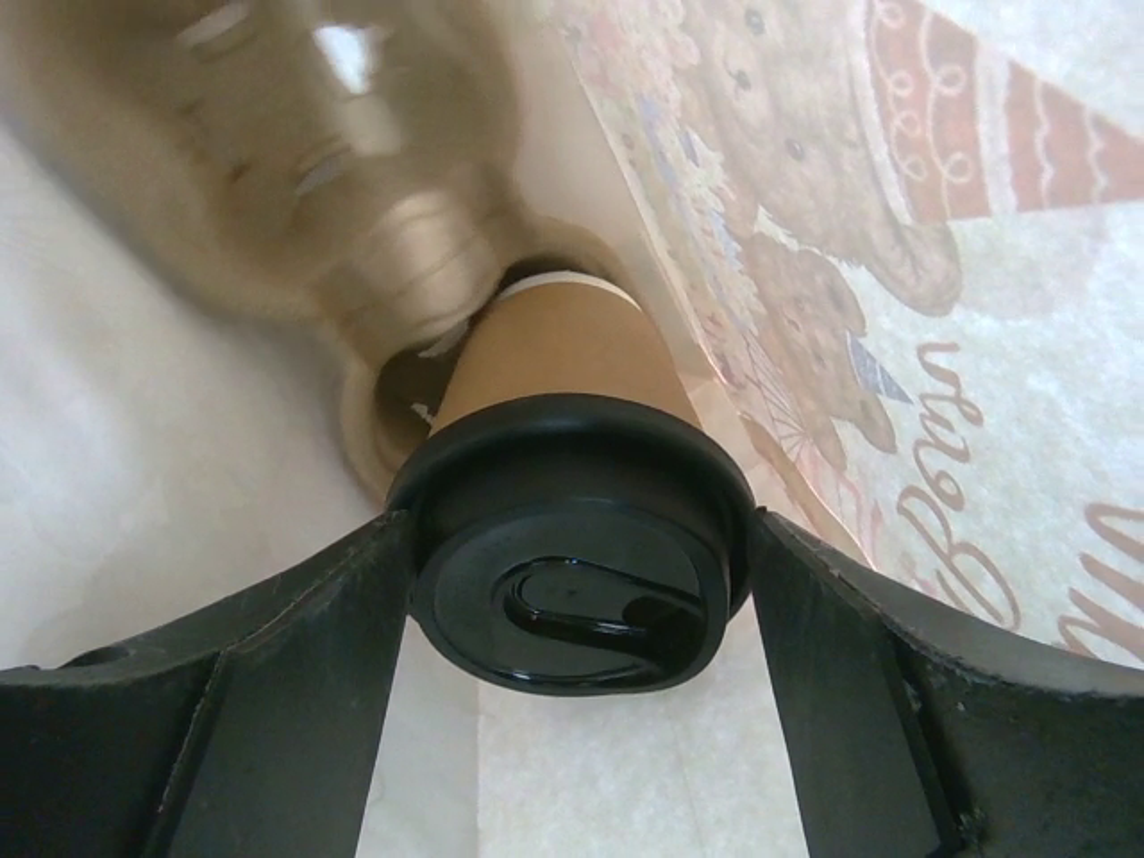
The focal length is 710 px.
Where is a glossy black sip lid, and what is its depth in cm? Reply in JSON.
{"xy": [578, 519], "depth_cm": 13.2}
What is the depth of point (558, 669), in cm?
16.7
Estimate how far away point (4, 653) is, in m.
0.201
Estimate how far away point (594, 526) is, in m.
0.133
